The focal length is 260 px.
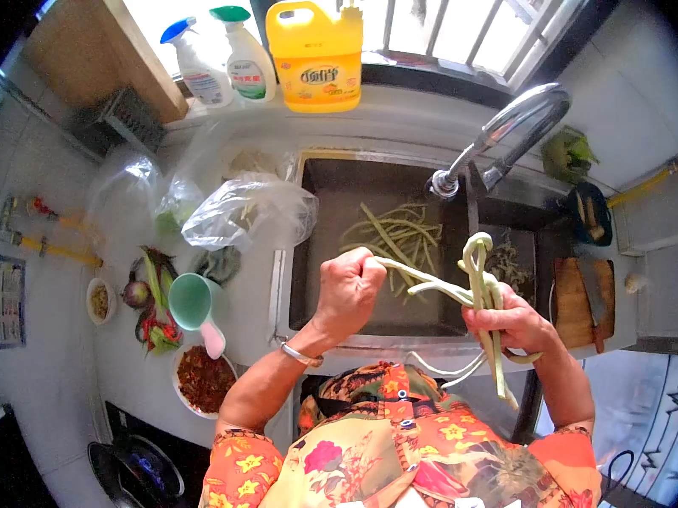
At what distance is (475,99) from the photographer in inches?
18.06

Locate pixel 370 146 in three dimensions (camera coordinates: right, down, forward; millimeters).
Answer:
(68, -237, 539)

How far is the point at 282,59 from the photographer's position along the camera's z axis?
319 millimetres

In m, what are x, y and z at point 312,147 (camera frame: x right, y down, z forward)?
(-0.059, -0.233, 0.538)

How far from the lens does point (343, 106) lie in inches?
17.18

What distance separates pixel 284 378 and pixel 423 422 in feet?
0.55

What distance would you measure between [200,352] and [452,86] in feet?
2.60

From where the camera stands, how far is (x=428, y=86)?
47.2cm

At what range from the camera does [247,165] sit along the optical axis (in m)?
0.51

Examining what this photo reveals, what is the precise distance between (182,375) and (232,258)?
0.951 feet

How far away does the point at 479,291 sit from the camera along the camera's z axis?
0.24 meters

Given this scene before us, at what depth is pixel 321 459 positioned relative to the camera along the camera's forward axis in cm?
18.6

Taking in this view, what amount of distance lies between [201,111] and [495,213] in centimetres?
80.6

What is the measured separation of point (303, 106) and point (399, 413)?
518mm

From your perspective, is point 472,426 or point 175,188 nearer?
point 472,426

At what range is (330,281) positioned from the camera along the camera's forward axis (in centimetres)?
27.5

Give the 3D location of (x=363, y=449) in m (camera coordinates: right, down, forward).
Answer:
(0.022, 0.188, 0.201)

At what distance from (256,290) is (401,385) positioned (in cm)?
33.2

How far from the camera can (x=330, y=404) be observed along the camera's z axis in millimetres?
363
